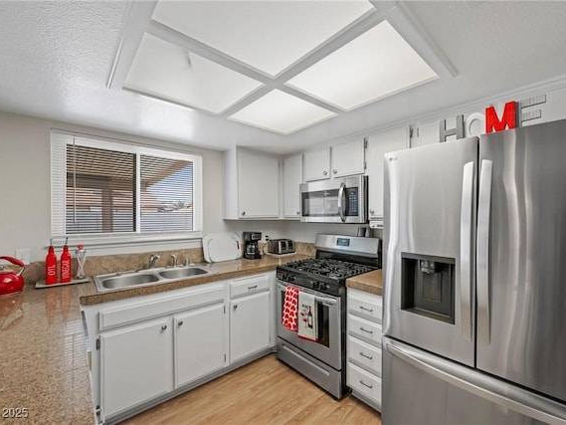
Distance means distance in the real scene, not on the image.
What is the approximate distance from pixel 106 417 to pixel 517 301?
8.16 feet

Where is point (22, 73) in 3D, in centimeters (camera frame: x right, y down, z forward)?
(-137, -74, 142)

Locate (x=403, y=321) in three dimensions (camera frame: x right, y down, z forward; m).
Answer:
(0.68, 0.62, 1.46)

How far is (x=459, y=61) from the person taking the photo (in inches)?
50.1

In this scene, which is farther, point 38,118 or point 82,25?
point 38,118

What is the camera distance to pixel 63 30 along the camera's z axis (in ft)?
3.57

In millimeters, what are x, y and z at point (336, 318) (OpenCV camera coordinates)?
(427, 836, 2045)

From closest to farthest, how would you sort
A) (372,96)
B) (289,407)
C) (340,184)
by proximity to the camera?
(372,96) < (289,407) < (340,184)

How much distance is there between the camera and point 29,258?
6.72ft

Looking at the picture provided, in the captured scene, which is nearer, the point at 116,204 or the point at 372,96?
the point at 372,96

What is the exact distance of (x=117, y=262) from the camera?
7.85 feet

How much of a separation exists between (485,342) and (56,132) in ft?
10.4

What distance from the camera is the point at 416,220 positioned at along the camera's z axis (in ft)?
4.60

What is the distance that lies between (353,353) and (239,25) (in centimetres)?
217

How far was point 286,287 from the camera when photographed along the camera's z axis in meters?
2.46

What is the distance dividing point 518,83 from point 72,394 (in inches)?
95.0

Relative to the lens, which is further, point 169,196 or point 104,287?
point 169,196

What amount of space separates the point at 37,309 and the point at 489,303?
7.42 feet

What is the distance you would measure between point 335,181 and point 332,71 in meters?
1.28

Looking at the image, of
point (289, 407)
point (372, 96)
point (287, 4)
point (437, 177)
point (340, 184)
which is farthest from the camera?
point (340, 184)

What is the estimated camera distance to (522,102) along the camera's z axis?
50.0 inches

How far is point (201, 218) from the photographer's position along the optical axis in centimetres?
296

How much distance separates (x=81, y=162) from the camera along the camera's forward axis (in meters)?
2.29
